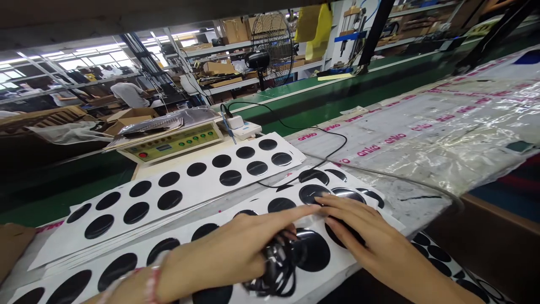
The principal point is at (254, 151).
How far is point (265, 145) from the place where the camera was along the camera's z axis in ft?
1.160

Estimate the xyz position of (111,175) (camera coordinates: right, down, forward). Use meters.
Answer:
(-0.445, 0.099, 0.409)

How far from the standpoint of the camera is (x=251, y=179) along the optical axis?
294 millimetres

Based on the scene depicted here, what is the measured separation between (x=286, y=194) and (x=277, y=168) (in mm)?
80

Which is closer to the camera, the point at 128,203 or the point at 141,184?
the point at 128,203

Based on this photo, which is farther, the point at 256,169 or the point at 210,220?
the point at 256,169

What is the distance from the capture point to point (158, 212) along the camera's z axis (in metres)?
0.258

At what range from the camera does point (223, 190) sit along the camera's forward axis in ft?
0.918

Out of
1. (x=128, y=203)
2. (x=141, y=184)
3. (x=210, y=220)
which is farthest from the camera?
(x=141, y=184)

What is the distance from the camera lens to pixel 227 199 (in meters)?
0.275

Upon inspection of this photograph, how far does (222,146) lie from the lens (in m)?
0.389

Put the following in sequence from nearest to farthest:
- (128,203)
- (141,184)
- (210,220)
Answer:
(210,220)
(128,203)
(141,184)

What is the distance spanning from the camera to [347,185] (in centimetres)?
25.0

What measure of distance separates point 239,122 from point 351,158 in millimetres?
332

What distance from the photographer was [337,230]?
0.171m

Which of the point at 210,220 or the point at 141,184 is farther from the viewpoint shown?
the point at 141,184

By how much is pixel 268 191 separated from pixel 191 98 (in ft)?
7.262

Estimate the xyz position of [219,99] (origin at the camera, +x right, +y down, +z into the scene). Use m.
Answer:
(-0.545, -1.108, 2.109)

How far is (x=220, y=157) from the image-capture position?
13.58 inches

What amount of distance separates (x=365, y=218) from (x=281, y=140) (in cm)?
25.6

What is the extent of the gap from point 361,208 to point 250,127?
36.2 cm

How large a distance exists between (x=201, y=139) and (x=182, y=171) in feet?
0.448

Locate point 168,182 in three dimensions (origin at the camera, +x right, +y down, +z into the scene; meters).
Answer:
(-0.199, 0.097, 0.308)
